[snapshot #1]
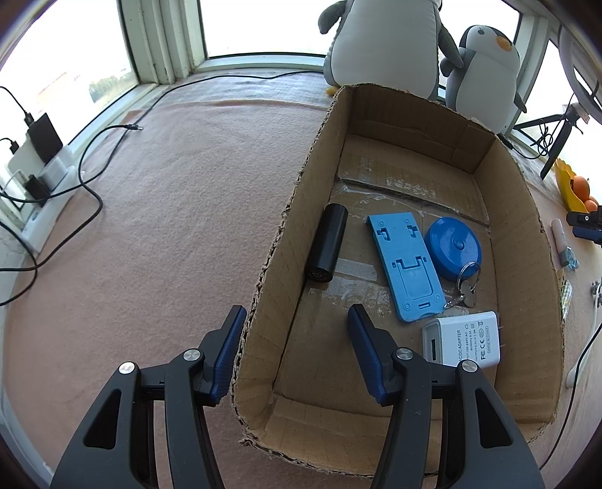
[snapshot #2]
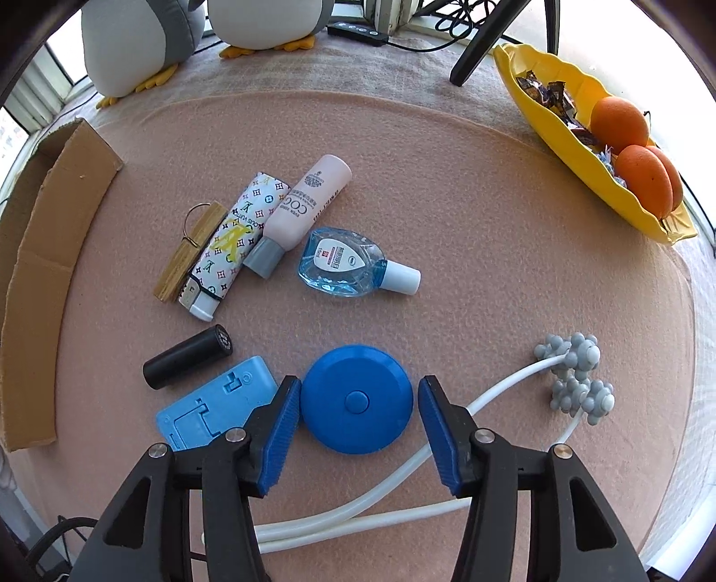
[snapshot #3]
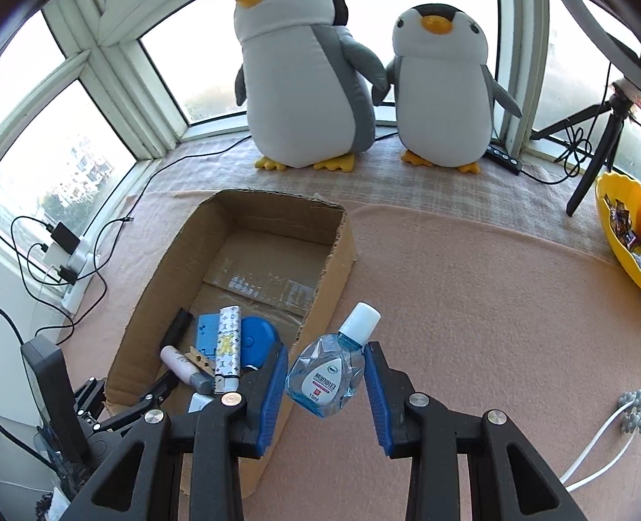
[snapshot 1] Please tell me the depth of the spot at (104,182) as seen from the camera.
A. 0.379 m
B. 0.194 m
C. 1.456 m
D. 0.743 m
B. 0.194 m

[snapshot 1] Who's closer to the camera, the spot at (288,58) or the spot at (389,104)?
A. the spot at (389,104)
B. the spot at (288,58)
A. the spot at (389,104)

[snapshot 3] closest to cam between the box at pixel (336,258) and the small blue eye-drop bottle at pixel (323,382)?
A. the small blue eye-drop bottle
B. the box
A. the small blue eye-drop bottle

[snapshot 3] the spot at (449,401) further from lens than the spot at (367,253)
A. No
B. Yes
A. No

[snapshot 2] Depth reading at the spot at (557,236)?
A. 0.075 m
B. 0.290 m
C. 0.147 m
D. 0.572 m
C. 0.147 m

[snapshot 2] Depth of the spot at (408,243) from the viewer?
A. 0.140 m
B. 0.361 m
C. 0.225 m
A. 0.140 m

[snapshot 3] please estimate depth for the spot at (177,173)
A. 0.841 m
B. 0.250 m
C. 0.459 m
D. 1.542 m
C. 0.459 m

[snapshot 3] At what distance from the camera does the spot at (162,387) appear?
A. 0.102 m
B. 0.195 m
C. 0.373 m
B. 0.195 m

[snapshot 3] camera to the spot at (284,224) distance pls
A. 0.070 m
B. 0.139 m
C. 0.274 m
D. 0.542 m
C. 0.274 m

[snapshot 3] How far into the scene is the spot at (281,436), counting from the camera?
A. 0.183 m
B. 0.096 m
A. 0.183 m

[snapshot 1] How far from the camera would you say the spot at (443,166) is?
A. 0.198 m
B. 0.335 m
A. 0.198 m

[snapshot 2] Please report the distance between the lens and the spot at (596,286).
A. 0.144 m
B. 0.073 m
A. 0.144 m

